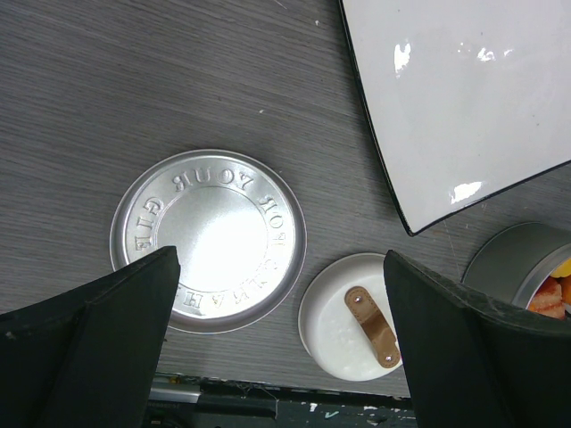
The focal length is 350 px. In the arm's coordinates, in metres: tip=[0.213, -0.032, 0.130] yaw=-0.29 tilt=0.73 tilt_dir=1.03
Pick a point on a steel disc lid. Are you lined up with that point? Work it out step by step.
Steel disc lid: at (217, 204)
Where the gripper would land if it went straight down: (247, 211)
Error right in the image ≈ -0.022 m
Error up in the image ≈ 0.005 m
Image right, in the arm's axes = (cos(yaw), sin(yaw)) = (cos(-0.29), sin(-0.29)) = (0.958, -0.286)
Image up, in the arm's axes = (-sin(yaw), cos(yaw)) = (0.286, 0.958)
Move = error right × image right + error up × image up = -0.022 × (0.958, -0.286) + 0.005 × (0.286, 0.958) = (-0.020, 0.011) m
Target = tip + move = (0.213, -0.032) + (-0.020, 0.011) = (0.193, -0.021) m
Length of the move = √((-0.020)² + 0.011²) = 0.023 m
Lined up (within 0.02 m)? 0.023 ≥ 0.02, so no
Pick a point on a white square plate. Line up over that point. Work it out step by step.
White square plate: at (465, 79)
Where the gripper would land if it went straight down: (247, 211)
Error right in the image ≈ 0.165 m
Error up in the image ≈ 0.100 m
Image right, in the arm's axes = (cos(yaw), sin(yaw)) = (cos(-0.29), sin(-0.29)) = (0.958, -0.286)
Image up, in the arm's axes = (-sin(yaw), cos(yaw)) = (0.286, 0.958)
Move = error right × image right + error up × image up = 0.165 × (0.958, -0.286) + 0.100 × (0.286, 0.958) = (0.187, 0.049) m
Target = tip + move = (0.213, -0.032) + (0.187, 0.049) = (0.400, 0.017) m
Length of the move = √(0.187² + 0.049²) = 0.193 m
Lined up before the move (within 0.02 m)? 0.193 ≥ 0.02, so no
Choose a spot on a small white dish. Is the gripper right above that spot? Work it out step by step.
Small white dish: at (332, 334)
Where the gripper would land if it went straight down: (247, 211)
Error right in the image ≈ 0.063 m
Error up in the image ≈ -0.096 m
Image right, in the arm's axes = (cos(yaw), sin(yaw)) = (cos(-0.29), sin(-0.29)) = (0.958, -0.286)
Image up, in the arm's axes = (-sin(yaw), cos(yaw)) = (0.286, 0.958)
Move = error right × image right + error up × image up = 0.063 × (0.958, -0.286) + (-0.096) × (0.286, 0.958) = (0.033, -0.110) m
Target = tip + move = (0.213, -0.032) + (0.033, -0.110) = (0.246, -0.142) m
Length of the move = √(0.033² + (-0.110)²) = 0.115 m
Lined up (within 0.02 m)? 0.115 ≥ 0.02, so no
